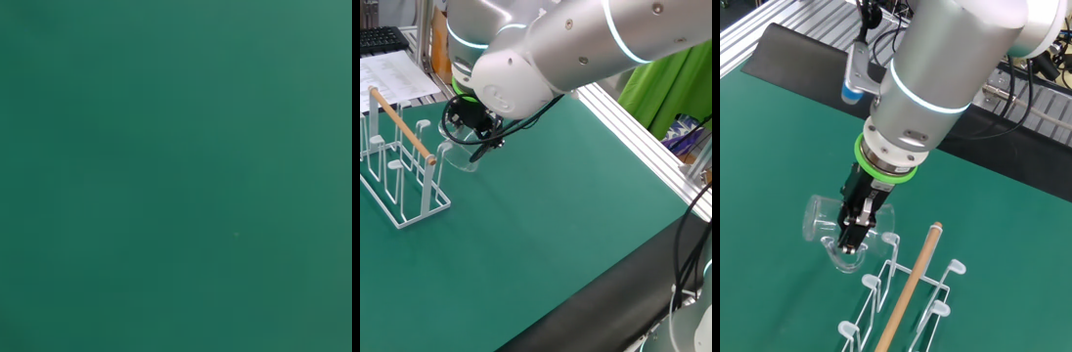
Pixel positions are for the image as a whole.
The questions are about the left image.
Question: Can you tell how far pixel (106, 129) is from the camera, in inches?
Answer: 23.0 inches

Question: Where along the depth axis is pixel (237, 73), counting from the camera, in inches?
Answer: 24.2 inches

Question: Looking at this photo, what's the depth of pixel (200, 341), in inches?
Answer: 19.5 inches

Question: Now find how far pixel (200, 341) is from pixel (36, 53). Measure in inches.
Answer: 10.1 inches

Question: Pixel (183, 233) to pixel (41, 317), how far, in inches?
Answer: 4.1 inches

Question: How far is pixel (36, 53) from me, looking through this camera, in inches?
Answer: 24.6 inches

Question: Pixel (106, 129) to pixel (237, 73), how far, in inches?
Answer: 4.1 inches

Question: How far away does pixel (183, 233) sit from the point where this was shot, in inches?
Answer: 21.2 inches

